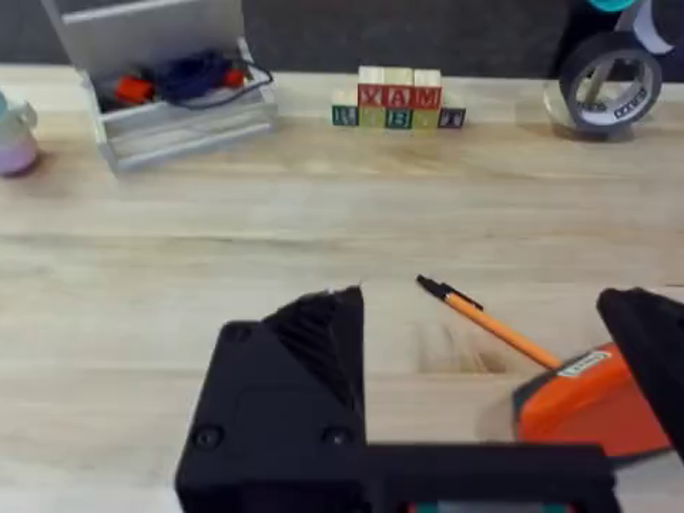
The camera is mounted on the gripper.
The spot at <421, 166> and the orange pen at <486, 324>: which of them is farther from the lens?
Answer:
The farther one is the spot at <421, 166>.
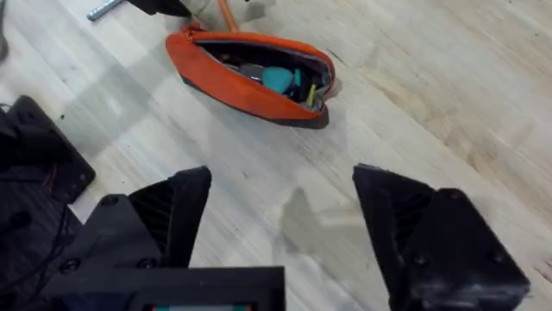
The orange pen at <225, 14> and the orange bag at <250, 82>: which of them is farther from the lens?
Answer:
The farther one is the orange pen.
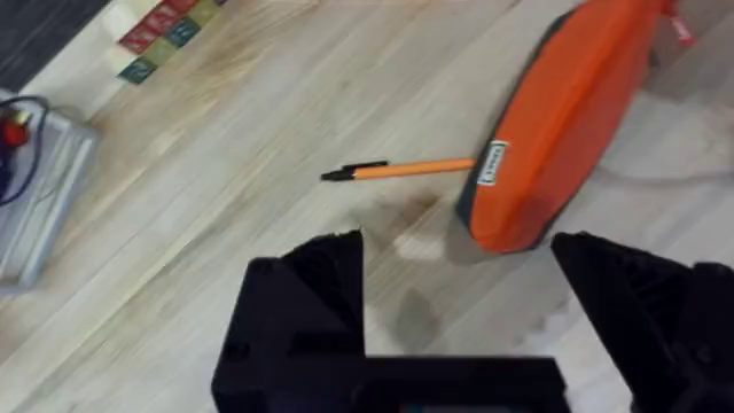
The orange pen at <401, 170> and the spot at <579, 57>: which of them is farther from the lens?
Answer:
The farther one is the orange pen at <401, 170>.
